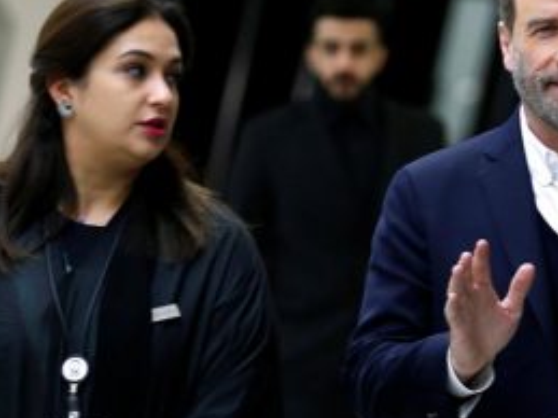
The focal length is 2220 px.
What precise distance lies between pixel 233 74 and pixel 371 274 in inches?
547

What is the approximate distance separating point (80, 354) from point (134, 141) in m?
0.37

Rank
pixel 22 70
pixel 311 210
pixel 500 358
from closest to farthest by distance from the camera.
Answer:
pixel 500 358
pixel 311 210
pixel 22 70

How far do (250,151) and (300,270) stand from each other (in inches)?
16.7

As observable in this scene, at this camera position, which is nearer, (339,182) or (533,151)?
(533,151)

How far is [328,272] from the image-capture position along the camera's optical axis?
6.80 meters

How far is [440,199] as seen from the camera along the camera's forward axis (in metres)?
3.45

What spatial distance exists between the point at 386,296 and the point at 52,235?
0.59 metres

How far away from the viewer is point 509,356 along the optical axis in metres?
3.32

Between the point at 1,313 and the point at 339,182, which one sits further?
the point at 339,182

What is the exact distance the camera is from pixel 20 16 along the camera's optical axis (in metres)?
10.3

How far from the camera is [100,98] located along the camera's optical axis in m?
3.68

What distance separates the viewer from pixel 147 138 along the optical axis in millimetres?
3655

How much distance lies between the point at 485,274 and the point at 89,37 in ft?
3.09

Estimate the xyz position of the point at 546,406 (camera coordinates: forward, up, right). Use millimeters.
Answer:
(3298, -294, 398)

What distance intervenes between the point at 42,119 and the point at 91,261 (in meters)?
0.29

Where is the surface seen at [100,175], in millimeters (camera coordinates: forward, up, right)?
(3718, 55, -297)

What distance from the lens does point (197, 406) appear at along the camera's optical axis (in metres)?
3.57

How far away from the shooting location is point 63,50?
371cm

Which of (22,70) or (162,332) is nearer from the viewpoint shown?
(162,332)

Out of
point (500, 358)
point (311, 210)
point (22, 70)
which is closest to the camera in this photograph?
point (500, 358)

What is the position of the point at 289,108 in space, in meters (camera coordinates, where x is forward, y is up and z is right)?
(7.05, 0.32, 0.03)

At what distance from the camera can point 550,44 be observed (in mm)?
3330
